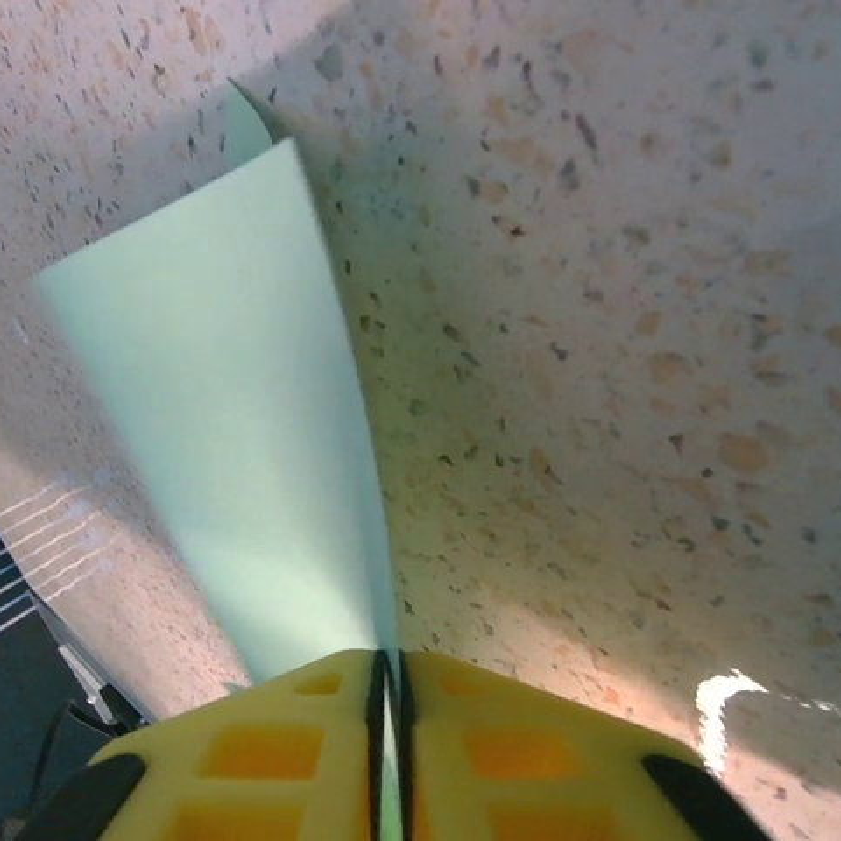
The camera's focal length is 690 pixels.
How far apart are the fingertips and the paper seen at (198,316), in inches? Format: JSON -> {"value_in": 2.8}
